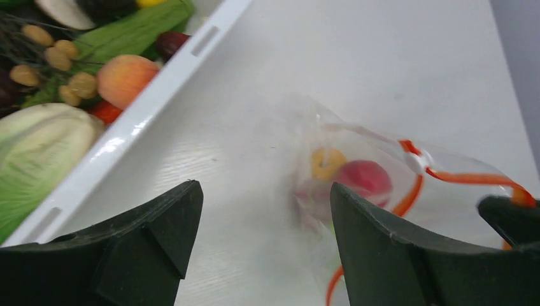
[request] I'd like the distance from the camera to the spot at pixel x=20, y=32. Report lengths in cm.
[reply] 28
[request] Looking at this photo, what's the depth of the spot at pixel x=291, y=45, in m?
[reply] 0.46
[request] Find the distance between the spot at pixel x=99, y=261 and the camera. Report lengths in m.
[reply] 0.06
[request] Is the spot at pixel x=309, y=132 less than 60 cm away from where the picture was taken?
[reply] Yes
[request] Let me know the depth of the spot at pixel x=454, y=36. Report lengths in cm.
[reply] 58
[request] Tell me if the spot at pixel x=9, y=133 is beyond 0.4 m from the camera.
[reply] No
